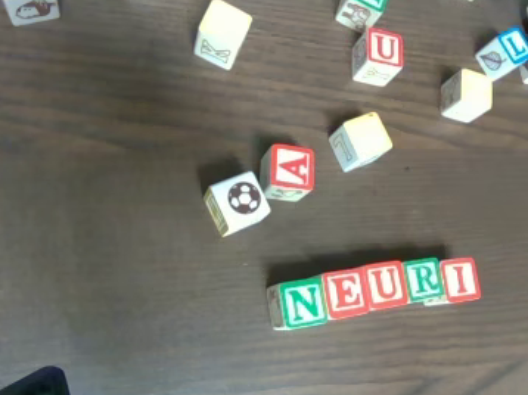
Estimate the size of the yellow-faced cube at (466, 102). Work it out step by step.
Real size ≈ 4.2 cm
Opposite edges: (466, 70), (466, 121)
Apparent size = 121 − 70 = 51 px
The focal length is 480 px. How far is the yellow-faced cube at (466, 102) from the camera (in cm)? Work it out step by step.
Distance = focal length × real size ÷ apparent size = 480 × 4.2 ÷ 51 = 39.5 cm
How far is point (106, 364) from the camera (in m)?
0.285
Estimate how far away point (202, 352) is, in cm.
30.4
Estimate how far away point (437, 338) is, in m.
0.362
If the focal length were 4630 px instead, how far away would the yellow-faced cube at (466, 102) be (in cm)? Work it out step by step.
Distance = focal length × real size ÷ apparent size = 4630 × 4.2 ÷ 51 = 381.3 cm
